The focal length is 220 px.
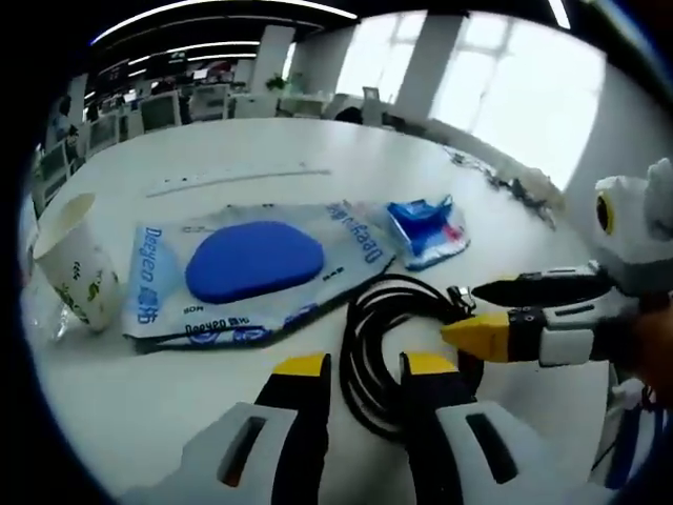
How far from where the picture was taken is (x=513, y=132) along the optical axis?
1513 mm

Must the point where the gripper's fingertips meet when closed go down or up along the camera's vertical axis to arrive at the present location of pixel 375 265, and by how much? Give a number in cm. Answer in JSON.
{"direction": "up", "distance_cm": 4.6}

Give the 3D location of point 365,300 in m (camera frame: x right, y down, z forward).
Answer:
(0.004, 0.029, 0.158)

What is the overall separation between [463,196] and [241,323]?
490 mm

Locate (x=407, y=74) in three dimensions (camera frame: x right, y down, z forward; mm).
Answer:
(642, -2489, 2180)

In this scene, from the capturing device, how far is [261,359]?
11.2cm

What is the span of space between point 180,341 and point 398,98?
10.904 ft

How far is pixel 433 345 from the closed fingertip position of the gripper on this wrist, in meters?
0.06

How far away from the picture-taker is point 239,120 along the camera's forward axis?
0.58 m

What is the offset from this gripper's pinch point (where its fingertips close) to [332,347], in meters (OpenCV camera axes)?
(-0.014, 0.004, 0.007)

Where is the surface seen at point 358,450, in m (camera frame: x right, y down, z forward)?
(-0.001, 0.101, 0.086)

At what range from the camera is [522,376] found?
0.14m

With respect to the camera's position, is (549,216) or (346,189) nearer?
(346,189)

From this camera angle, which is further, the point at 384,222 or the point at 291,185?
the point at 291,185

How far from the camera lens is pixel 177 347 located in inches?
3.73

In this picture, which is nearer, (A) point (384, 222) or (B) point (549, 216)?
(A) point (384, 222)

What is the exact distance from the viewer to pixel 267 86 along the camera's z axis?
236.9 centimetres

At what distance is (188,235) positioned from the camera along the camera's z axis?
0.484 ft

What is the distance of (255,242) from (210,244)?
3.7 centimetres

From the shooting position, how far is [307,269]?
0.16 metres

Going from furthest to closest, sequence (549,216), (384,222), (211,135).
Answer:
(549,216)
(211,135)
(384,222)

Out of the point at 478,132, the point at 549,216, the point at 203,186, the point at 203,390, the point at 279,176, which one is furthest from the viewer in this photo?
the point at 478,132

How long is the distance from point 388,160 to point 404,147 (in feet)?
0.86

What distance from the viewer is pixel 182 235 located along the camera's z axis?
144 millimetres

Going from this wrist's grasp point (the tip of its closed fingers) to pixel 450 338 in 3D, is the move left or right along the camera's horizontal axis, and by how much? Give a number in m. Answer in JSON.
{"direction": "right", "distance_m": 0.060}

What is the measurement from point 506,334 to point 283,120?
33.50 inches

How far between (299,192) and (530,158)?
2228 mm
